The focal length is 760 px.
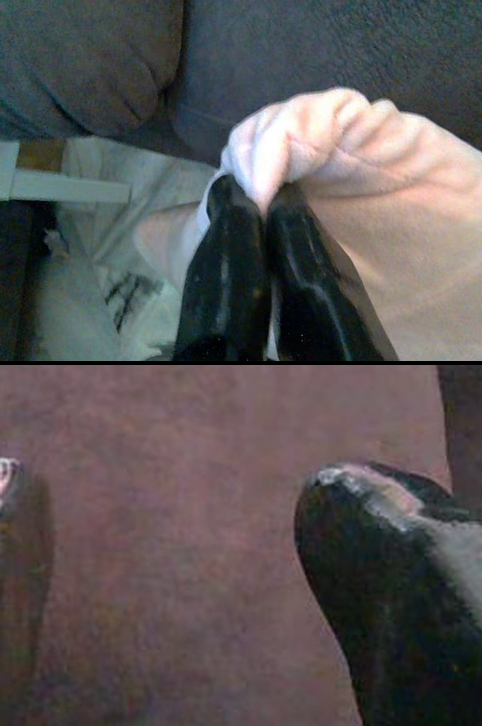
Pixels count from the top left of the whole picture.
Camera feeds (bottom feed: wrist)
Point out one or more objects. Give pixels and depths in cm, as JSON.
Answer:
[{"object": "armrest", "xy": [162, 366], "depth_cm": 26.6}]

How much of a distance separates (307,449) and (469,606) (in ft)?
0.707

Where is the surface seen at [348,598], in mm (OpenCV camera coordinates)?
(13, 6, 99)

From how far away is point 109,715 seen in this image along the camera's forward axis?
21.8 cm

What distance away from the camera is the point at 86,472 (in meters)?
0.231

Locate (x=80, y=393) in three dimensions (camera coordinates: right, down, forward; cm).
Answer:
(-5.4, -5.1, 24.6)

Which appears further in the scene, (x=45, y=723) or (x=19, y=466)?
(x=45, y=723)

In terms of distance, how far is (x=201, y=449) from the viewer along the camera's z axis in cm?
25.3

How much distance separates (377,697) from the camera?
0.092 meters

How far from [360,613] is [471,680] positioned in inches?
1.08

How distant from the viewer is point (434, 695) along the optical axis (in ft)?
0.247

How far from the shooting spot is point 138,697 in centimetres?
21.8

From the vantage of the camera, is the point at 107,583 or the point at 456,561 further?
the point at 107,583

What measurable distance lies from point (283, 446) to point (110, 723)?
4.55 inches

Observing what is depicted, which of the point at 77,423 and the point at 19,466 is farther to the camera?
the point at 77,423

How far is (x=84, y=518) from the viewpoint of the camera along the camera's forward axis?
223 mm

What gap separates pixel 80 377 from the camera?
24.9 centimetres

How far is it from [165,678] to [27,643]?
136 millimetres
